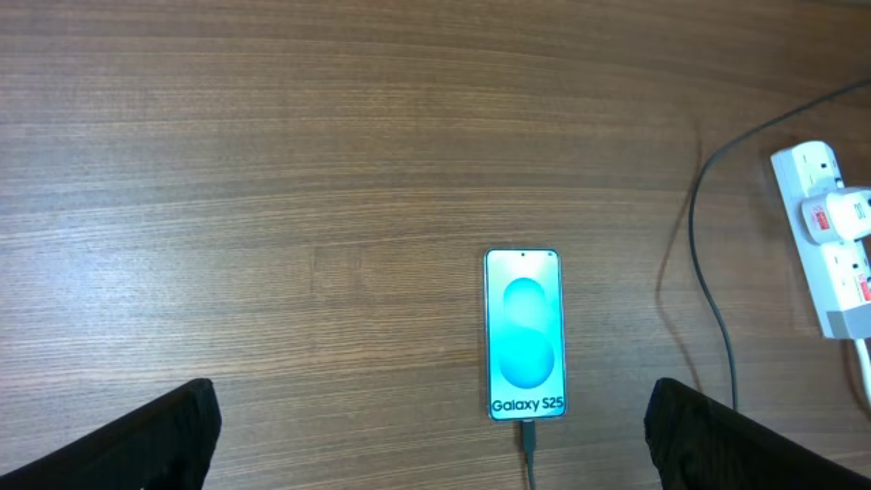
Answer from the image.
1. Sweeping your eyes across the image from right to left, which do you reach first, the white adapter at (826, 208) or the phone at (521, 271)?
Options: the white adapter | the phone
the white adapter
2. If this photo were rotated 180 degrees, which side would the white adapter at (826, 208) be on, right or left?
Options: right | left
left
